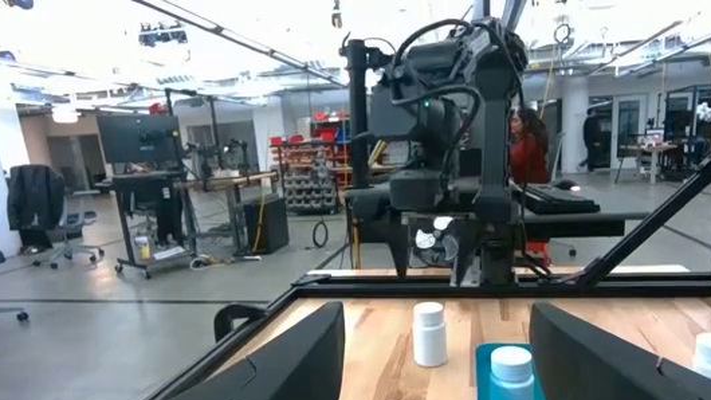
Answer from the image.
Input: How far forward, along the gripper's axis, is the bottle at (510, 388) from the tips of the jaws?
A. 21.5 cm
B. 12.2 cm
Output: A. 21.5 cm
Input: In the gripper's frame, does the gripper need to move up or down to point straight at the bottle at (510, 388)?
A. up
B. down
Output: B. down
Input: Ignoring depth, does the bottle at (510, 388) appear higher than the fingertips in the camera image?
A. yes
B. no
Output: B. no
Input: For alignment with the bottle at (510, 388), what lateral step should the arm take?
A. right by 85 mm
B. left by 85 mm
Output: A. right by 85 mm
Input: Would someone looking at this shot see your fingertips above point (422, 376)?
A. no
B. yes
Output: B. yes
